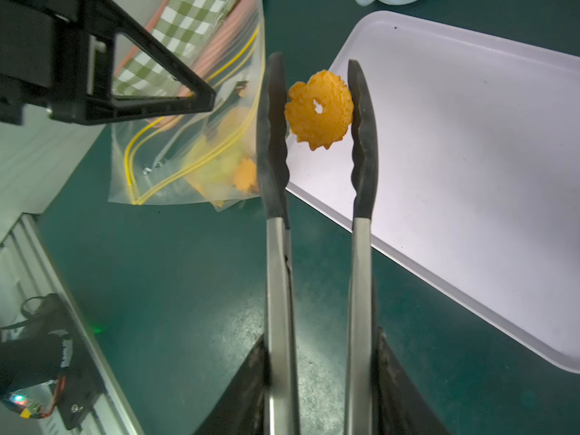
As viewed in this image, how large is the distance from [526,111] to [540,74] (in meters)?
0.045

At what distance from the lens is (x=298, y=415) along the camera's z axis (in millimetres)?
72

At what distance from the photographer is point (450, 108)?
0.273 metres

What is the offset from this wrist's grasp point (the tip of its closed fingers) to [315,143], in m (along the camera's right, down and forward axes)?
(0.001, -0.081, 0.018)

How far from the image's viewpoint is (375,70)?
1.067ft

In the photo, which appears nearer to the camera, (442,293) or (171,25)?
(442,293)

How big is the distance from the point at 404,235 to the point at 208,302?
271 mm

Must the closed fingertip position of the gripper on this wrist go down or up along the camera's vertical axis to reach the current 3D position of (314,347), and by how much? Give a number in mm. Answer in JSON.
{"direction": "down", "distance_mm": 89}

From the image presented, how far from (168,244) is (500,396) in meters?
0.445

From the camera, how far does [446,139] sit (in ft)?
0.878

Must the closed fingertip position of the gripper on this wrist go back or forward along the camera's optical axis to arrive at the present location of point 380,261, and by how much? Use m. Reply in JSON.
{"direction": "forward", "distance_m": 0.176}

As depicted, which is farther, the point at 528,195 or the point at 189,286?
the point at 189,286

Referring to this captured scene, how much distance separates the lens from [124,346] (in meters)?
0.396

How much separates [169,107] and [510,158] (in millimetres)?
325

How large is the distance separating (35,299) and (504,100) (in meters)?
0.767

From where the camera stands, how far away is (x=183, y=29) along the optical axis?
1.672 ft

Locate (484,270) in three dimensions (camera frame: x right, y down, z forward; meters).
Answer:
(0.196, 0.050, 0.226)

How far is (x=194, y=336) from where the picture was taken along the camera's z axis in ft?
1.149

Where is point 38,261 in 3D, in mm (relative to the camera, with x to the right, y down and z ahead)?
(-469, 76, 521)

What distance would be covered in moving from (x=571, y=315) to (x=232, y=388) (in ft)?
0.976

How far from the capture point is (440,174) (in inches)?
10.33

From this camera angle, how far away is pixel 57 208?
546mm

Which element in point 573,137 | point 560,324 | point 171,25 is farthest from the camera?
point 171,25

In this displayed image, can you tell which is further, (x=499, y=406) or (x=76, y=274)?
(x=76, y=274)

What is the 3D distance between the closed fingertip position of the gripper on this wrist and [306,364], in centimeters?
21.4

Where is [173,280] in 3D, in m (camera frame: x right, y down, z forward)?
(-0.170, 0.086, 0.387)

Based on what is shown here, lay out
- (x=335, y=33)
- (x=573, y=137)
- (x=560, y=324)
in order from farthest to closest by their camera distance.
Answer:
1. (x=335, y=33)
2. (x=573, y=137)
3. (x=560, y=324)
